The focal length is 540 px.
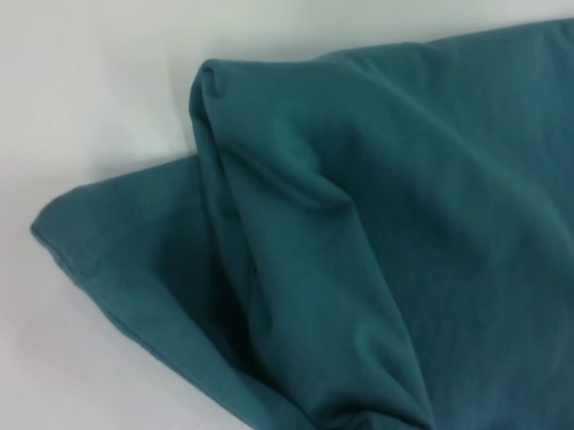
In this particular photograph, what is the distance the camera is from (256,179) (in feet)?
0.749

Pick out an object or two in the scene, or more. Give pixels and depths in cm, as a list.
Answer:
- shirt (377, 225): 24.9 cm

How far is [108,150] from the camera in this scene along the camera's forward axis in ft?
0.703

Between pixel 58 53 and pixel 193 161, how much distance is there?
0.215ft

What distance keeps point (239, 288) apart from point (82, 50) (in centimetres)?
11.3

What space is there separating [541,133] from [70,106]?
0.232 meters

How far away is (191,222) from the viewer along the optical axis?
0.225 metres

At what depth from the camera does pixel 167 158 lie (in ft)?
0.736

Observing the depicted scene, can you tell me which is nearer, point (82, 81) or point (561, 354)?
point (82, 81)

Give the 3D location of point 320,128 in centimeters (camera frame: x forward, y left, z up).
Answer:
(24.3, -1.8, 4.0)

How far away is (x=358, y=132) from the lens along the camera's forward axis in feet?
0.808

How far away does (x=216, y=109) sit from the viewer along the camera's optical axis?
0.227 metres

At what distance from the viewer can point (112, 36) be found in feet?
0.730

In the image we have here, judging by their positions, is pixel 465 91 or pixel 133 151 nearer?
pixel 133 151

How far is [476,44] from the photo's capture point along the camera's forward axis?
29.2 centimetres

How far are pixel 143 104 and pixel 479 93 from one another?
0.171 m

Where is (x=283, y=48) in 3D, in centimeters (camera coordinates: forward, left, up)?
(25.2, -0.1, 7.8)
